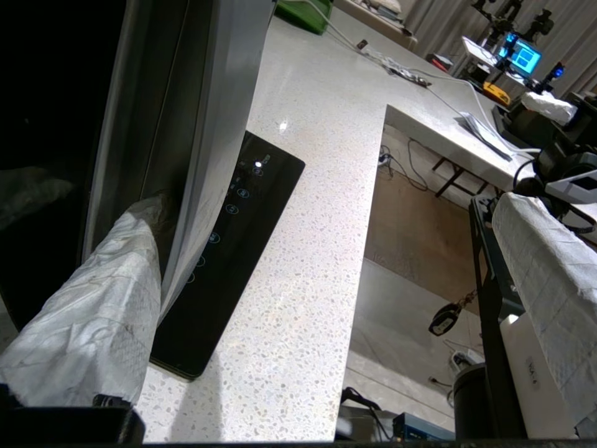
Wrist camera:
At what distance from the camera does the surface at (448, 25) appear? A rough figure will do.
268 cm.
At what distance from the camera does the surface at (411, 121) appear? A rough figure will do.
77 cm.
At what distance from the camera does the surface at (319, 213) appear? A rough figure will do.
45 cm.
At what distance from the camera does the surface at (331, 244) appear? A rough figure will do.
42 cm.
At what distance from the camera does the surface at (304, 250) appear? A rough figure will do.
39 cm.
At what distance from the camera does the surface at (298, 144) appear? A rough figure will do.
54 cm.
